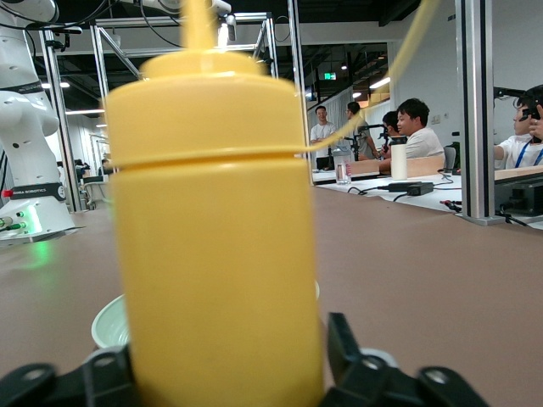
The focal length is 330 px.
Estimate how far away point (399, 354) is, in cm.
23.0
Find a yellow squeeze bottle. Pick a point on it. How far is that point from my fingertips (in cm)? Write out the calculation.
Where the fingertips would meet: at (252, 324), depth ≈ 16.4 cm
Yellow squeeze bottle: at (216, 229), depth ≈ 8.4 cm
Ahead = object depth − fingertip depth = 8.4 − 16.4 = -8.0 cm
Right of the fingertips ≈ -0.4 cm
Down from the fingertips ≈ -5.4 cm
Distance = √(ahead² + right² + down²) = √((-8.0)² + (-0.4)² + (-5.4)²) = 9.7 cm
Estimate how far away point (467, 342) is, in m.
0.235
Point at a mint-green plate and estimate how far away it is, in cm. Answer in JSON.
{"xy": [106, 323], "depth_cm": 27.8}
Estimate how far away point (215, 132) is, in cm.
8.2
